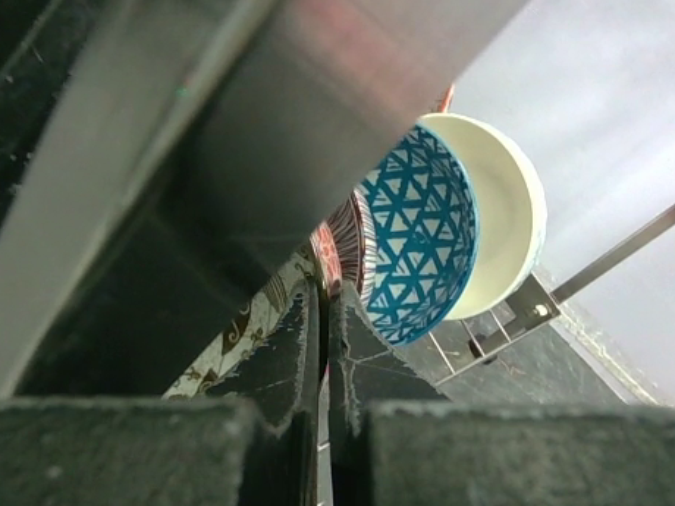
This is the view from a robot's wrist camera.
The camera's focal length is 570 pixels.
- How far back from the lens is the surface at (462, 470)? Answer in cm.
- 3.2 centimetres.
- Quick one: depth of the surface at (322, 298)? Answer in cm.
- 13.0 centimetres.
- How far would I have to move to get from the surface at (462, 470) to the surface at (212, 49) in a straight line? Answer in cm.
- 5.0 centimetres.
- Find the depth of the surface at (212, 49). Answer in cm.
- 6.2 centimetres.
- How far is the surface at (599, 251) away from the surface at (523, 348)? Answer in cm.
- 11.5 centimetres.
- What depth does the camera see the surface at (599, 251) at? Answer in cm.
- 51.3 centimetres.
